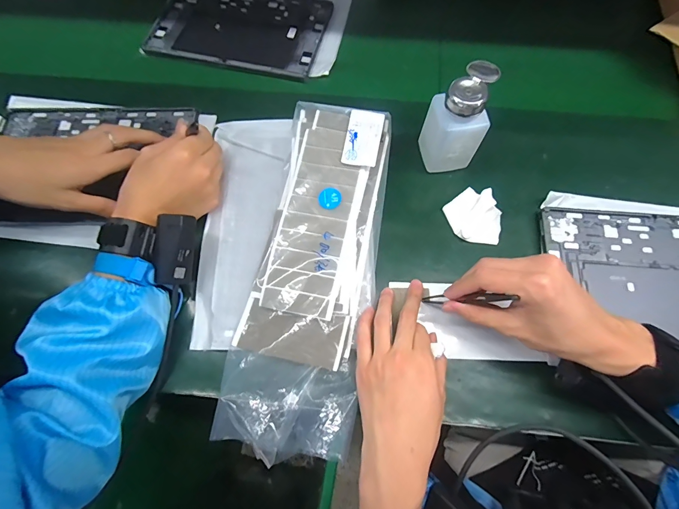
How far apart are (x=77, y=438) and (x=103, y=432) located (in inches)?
0.70

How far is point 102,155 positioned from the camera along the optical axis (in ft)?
1.227

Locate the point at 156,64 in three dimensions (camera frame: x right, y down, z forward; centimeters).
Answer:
(-26.9, -27.8, 50.1)

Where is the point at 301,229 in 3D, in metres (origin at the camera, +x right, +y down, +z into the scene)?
(-0.041, -0.027, 0.372)

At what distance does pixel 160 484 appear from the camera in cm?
57.1

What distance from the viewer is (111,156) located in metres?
0.379

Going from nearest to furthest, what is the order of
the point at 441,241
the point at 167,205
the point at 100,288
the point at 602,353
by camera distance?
1. the point at 602,353
2. the point at 100,288
3. the point at 167,205
4. the point at 441,241

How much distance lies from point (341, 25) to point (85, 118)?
0.390 meters

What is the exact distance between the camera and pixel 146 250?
344mm

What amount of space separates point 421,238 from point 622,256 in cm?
22.6

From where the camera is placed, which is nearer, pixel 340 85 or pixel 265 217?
pixel 265 217

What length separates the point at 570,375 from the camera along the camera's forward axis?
31.9 cm

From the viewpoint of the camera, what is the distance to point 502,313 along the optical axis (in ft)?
0.980

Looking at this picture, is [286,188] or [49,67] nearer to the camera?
[286,188]

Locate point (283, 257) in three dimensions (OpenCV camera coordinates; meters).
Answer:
(-0.060, 0.003, 0.365)

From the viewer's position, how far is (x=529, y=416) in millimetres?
337

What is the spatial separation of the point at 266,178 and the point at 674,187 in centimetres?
49.7

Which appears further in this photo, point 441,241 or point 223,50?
point 223,50

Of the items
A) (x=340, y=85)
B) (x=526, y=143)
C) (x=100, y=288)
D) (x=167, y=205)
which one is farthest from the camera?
(x=340, y=85)

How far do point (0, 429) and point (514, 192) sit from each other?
519 mm

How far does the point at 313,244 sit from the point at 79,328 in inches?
8.79

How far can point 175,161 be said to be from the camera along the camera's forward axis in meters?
0.345

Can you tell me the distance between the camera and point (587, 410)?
0.337m
